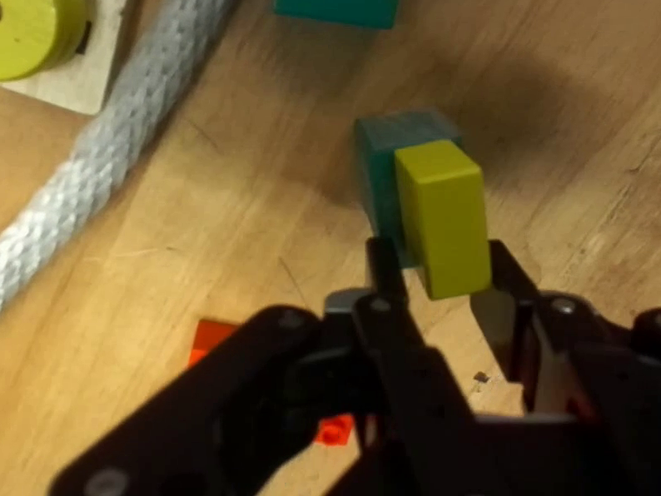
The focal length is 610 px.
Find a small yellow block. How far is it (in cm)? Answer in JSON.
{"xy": [441, 178], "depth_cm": 14.3}
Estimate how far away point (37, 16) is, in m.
0.156
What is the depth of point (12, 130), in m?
0.199
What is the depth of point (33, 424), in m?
0.243
